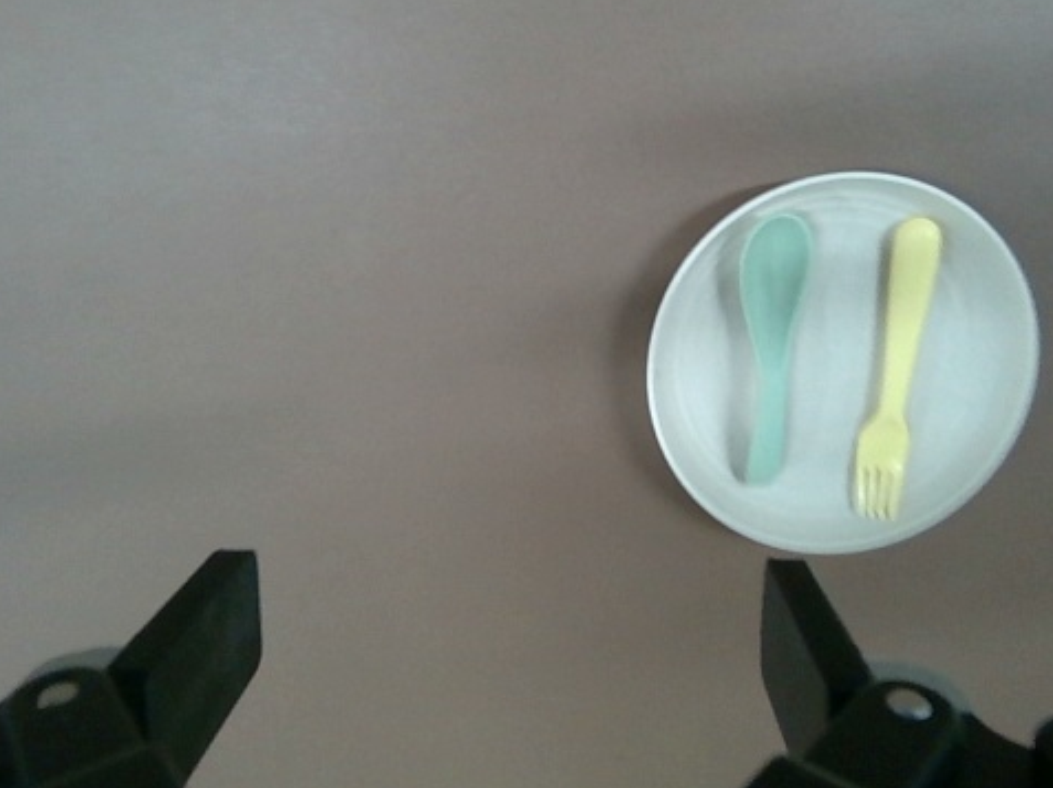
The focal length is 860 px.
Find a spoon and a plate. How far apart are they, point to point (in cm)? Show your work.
Spoon: at (782, 241), depth ≈ 42.2 cm
Plate: at (979, 367), depth ≈ 45.0 cm
Difference in the image plane ≈ 12.9 cm
Depth difference = 45.0 - 42.2 = 2.8 cm
Distance = √(difference in the image plane² + depth difference²) = √(12.9² + 2.8²) = 13.2 cm
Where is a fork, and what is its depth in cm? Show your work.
Position in the image: (884, 440)
Edge pixels: (871, 517), (921, 217)
Size in pixels = √((921 - 871)² + (517 - 217)²) = 304 px
Real size ≈ 16.3 cm
Depth = focal length × real size / size in pixels = 860 × 16.3 / 304 = 46.1 cm
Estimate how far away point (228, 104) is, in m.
0.41
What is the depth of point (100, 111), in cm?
41.0
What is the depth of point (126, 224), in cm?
42.1
